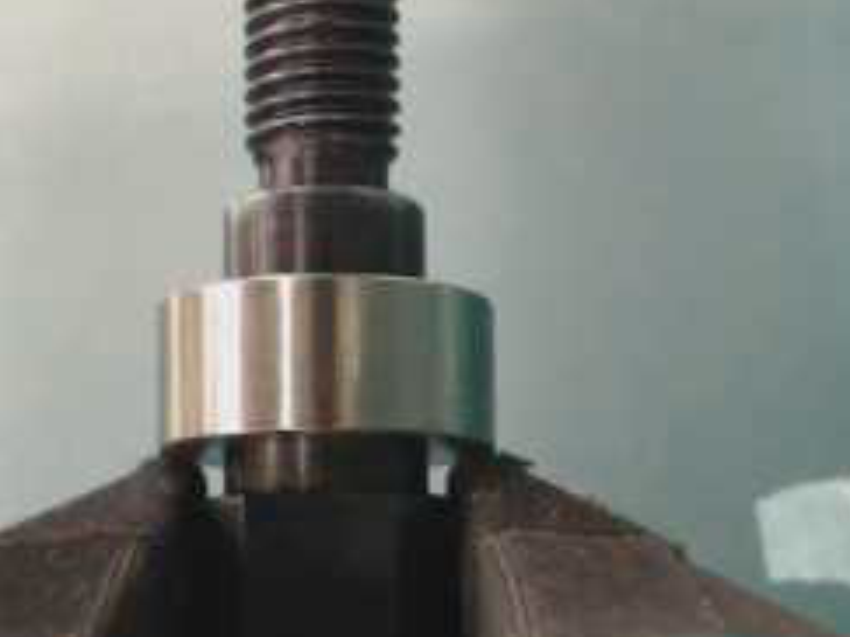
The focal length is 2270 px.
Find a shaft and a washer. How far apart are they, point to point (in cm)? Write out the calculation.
Shaft: pixel (323, 61), depth ≈ 16.0 cm
Washer: pixel (327, 362), depth ≈ 15.5 cm
Gap in the image plane ≈ 2.1 cm
Depth gap = 16.0 - 15.5 = 0.5 cm
Distance = sqrt(gap in the image plane^2 + depth gap^2) = sqrt(2.1^2 + 0.5^2) = 2.2 cm
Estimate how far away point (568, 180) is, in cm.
25.1
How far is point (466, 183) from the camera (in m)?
0.255
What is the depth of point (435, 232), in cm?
25.3
